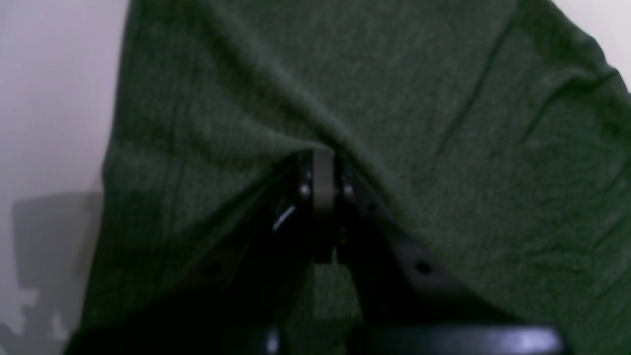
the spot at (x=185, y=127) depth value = 10.6 centimeters
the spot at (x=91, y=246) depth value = 10.5 centimeters
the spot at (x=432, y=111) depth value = 13.5 centimeters
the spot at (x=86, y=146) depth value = 10.3 centimeters
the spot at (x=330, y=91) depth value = 13.0 centimeters
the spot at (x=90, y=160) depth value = 10.4 centimeters
